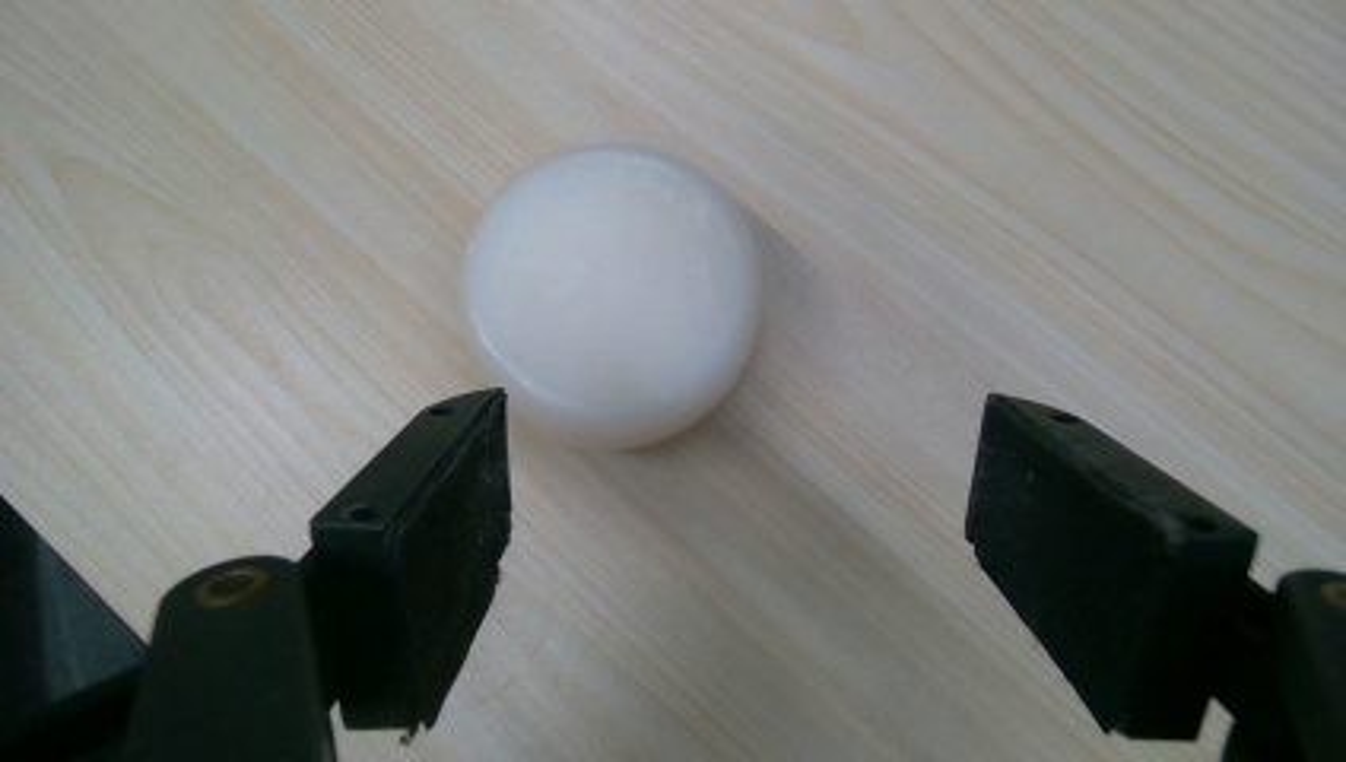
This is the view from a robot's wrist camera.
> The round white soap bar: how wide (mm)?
61 mm
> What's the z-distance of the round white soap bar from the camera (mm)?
Looks like 141 mm.
